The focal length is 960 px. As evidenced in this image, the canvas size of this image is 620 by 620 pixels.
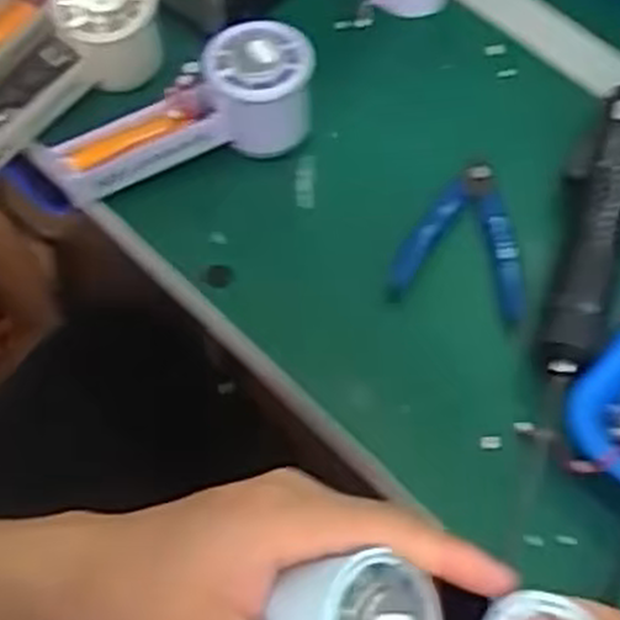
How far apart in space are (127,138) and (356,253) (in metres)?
0.144

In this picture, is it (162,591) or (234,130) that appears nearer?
(162,591)

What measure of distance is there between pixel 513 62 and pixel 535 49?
0.076ft

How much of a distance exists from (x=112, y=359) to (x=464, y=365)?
34.4cm

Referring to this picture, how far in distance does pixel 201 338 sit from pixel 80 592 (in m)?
0.379

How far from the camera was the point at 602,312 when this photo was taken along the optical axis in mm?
489

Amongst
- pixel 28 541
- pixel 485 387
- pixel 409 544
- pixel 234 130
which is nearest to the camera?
pixel 409 544

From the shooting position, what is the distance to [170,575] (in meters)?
0.352

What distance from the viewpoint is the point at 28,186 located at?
1.078 metres

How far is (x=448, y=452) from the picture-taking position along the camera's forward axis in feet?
1.599

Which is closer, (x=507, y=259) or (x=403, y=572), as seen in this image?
(x=403, y=572)

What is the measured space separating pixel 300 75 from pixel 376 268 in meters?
0.117

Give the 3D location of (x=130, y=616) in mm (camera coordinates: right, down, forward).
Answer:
(-65, 112, 358)

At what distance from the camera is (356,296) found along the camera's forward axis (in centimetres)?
54.1

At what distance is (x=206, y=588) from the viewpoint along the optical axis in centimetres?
34.5

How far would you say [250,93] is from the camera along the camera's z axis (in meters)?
0.532

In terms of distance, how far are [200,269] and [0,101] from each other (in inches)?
5.88

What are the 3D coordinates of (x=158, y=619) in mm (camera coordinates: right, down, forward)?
(-54, 110, 350)

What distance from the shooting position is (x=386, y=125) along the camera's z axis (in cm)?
60.4

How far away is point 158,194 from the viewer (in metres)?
0.551

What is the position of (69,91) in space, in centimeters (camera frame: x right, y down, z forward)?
(-14.1, -12.8, 56.7)

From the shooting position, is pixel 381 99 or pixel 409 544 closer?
pixel 409 544

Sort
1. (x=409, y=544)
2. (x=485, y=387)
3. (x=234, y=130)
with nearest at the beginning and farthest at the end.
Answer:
(x=409, y=544), (x=485, y=387), (x=234, y=130)
